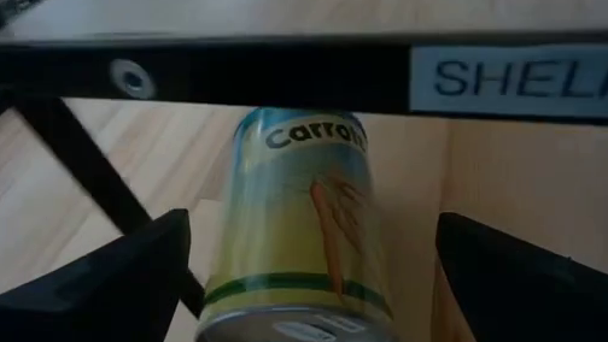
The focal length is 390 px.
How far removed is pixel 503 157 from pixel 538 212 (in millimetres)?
39

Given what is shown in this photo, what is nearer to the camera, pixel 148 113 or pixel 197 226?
pixel 197 226

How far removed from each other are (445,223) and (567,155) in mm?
154

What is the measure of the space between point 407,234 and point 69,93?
0.534ft

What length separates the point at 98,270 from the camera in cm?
6.7

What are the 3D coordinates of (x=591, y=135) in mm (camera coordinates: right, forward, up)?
(162, 224, 20)

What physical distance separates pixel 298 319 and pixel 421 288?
4.13 inches

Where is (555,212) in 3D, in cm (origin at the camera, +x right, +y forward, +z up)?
(12.2, 19.4, -2.0)

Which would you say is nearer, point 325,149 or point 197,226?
point 325,149

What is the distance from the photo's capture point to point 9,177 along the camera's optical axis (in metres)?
0.29

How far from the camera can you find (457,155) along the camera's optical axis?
230 millimetres

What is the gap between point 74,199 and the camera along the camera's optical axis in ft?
0.85

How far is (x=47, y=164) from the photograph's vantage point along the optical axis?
0.29 metres

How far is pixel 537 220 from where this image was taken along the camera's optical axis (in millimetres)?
193

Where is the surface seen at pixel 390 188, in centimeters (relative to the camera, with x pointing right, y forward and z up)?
(4.8, 22.2, -1.0)

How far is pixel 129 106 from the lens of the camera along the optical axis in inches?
12.85

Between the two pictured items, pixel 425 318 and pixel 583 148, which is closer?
pixel 425 318

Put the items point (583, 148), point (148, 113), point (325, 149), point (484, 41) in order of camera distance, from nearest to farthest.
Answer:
point (484, 41)
point (325, 149)
point (583, 148)
point (148, 113)

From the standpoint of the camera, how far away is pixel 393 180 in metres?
0.23

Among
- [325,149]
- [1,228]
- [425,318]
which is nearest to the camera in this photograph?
[325,149]

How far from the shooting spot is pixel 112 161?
28.0 cm

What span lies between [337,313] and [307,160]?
0.04 m

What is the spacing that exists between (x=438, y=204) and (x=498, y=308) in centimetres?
12.8
